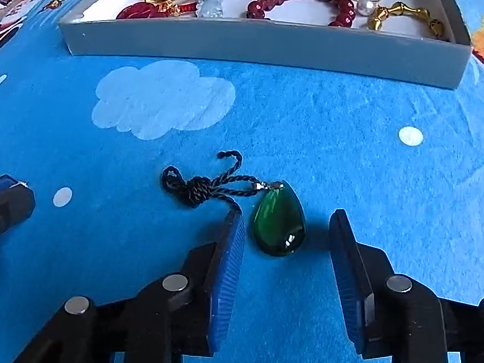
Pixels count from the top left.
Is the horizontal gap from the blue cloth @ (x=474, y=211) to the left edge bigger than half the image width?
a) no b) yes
b

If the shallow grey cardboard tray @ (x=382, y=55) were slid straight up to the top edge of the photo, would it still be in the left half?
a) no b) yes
a

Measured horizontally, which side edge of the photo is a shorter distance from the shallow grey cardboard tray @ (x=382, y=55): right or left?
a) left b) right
b

